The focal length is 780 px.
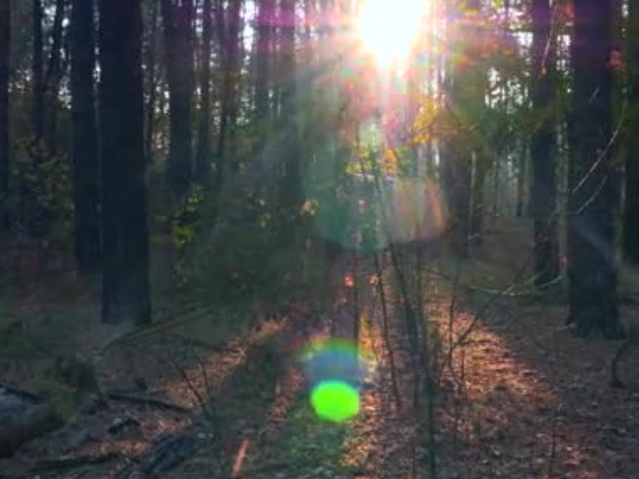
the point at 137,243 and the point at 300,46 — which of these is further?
the point at 300,46

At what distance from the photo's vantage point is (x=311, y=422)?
5.68 metres

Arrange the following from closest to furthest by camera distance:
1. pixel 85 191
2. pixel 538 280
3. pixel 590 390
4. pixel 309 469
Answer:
1. pixel 309 469
2. pixel 590 390
3. pixel 538 280
4. pixel 85 191

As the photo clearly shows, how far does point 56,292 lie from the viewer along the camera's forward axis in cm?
1194

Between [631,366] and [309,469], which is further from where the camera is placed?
[631,366]

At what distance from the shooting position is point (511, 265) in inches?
593

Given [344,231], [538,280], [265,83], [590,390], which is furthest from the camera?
[265,83]

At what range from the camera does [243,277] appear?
7.53m

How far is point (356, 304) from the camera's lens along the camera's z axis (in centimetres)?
641

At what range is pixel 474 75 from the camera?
7993 mm

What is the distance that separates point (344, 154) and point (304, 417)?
2.20 meters

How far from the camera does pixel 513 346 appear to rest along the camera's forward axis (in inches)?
303

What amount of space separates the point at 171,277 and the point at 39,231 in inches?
208

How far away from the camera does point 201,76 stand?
968 inches

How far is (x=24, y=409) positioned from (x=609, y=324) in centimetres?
522

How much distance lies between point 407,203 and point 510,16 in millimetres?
7653

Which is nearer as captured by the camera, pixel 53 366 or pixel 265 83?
pixel 53 366

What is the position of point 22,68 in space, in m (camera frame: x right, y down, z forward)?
(-10.93, -6.32, 29.36)

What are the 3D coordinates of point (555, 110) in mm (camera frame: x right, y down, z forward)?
(2236, -1222, 7290)

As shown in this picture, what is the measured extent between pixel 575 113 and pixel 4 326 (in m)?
6.58

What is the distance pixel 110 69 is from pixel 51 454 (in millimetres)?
4649

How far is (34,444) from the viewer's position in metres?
5.40

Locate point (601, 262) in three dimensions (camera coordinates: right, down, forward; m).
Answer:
(2.72, 0.22, 7.42)
